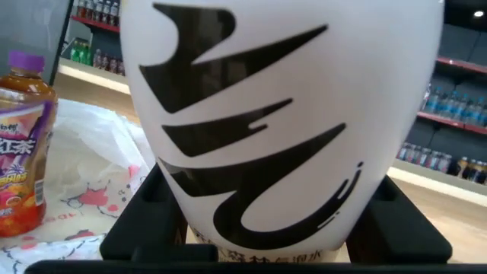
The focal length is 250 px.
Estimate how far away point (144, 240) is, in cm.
6.7
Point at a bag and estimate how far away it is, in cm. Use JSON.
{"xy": [90, 183], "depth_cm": 42.5}
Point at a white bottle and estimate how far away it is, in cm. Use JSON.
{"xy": [281, 114], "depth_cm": 5.1}
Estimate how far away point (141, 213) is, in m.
0.08
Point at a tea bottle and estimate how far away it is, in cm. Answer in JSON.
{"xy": [21, 152], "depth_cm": 28.4}
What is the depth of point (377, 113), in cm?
5.3
